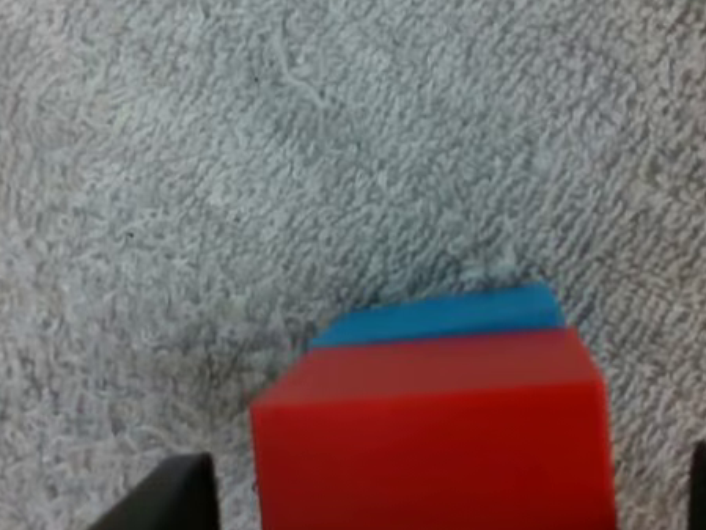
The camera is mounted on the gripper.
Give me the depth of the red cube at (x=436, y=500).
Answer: 0.103 m
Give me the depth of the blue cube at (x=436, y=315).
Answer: 0.153 m
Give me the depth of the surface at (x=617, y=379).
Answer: 0.168 m
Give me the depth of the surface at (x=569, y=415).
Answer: 0.101 m
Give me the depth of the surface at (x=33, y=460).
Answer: 0.183 m
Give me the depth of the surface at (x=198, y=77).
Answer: 0.173 m
